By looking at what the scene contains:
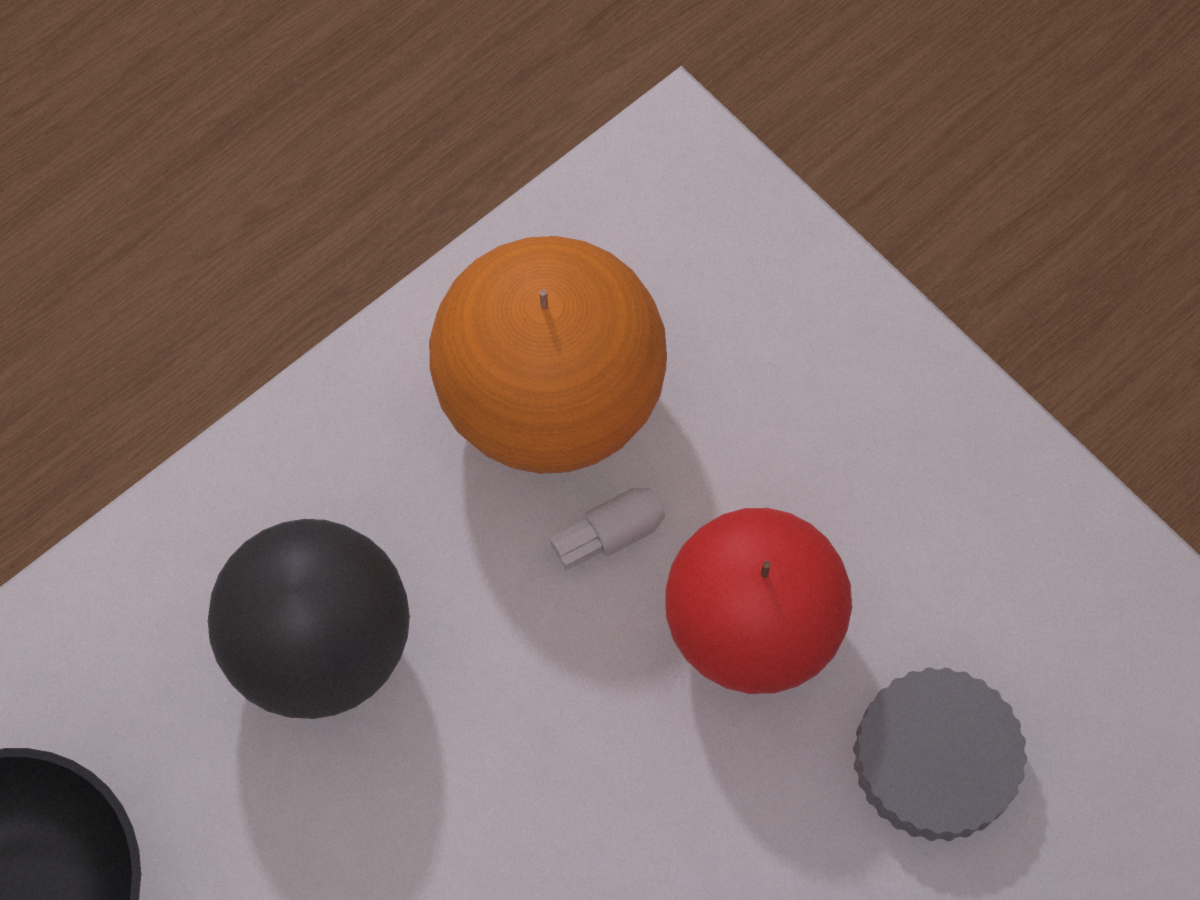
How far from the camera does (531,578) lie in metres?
0.660

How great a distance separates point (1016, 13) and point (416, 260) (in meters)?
0.573

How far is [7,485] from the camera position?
1.471m

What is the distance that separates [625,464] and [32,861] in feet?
0.806

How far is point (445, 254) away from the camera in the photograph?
2.323ft

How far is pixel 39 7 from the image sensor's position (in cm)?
163.9

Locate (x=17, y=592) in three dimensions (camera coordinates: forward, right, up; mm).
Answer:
(659, -207, -51)

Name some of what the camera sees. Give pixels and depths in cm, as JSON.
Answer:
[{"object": "cap", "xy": [939, 754], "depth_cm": 62.0}]

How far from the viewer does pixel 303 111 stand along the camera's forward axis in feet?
5.240

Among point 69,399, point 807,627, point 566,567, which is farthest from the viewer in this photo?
point 69,399

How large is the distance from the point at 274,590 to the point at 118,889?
11.5 cm

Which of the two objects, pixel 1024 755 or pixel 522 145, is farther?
pixel 522 145

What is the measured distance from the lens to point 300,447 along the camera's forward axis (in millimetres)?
679

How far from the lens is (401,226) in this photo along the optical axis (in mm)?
1555

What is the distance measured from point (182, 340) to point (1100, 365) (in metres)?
0.749

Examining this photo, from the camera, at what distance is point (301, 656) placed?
0.588m

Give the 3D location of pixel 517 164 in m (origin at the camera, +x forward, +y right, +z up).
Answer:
(1.576, -0.070, 0.243)

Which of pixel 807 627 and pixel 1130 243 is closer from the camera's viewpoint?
pixel 807 627
